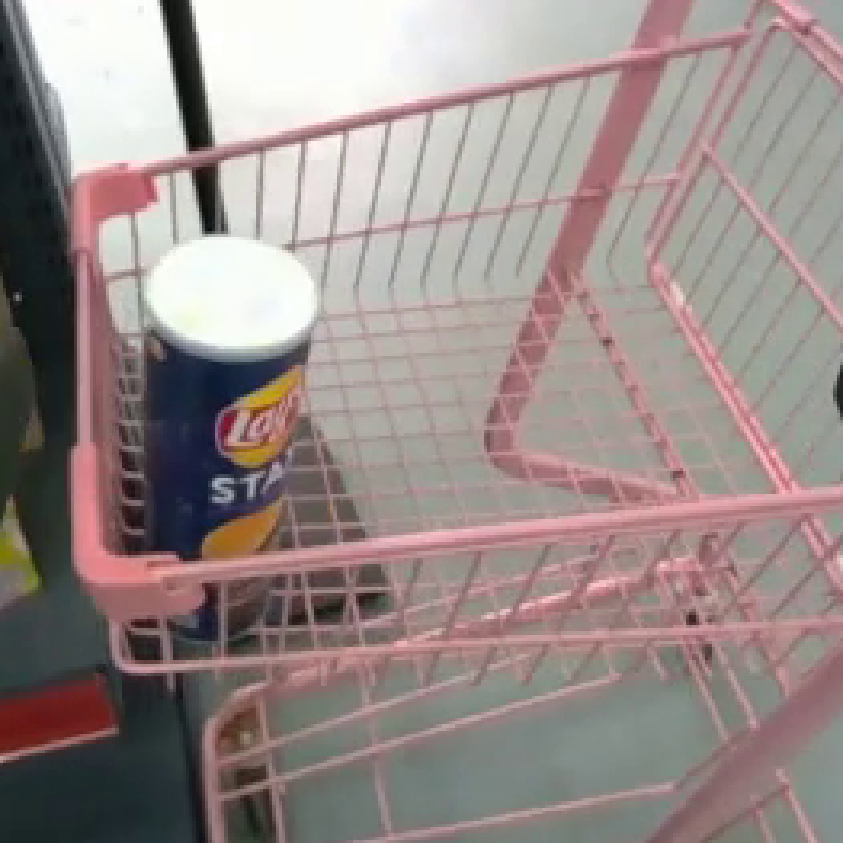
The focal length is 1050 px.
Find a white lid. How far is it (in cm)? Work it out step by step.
Location: (229, 286)
Edge pixels: (145, 298), (318, 298)
Span in pixels = 318 − 145 = 173 px
Actual span ≈ 6.6 cm
Depth = focal length × actual span ÷ span in pixels = 1050 × 6.6 ÷ 173 = 40.1 cm
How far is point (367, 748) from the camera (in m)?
1.09
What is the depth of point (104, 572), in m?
0.42
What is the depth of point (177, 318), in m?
0.39
